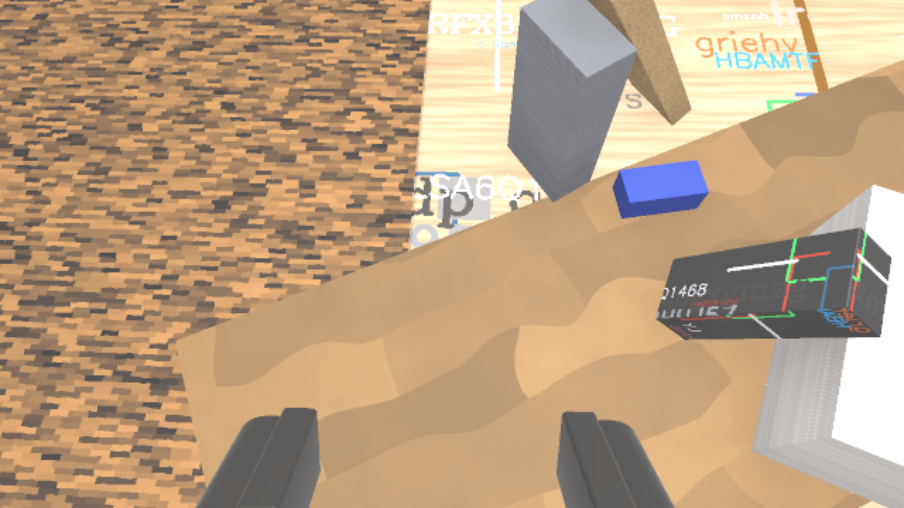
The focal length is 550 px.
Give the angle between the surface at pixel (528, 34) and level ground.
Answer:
90 deg
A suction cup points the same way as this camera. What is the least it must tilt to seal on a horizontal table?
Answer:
24 deg
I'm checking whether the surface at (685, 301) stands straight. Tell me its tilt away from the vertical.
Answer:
33 deg
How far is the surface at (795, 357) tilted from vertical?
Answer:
0 deg
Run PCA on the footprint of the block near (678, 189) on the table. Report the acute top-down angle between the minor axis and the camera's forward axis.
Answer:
7 deg
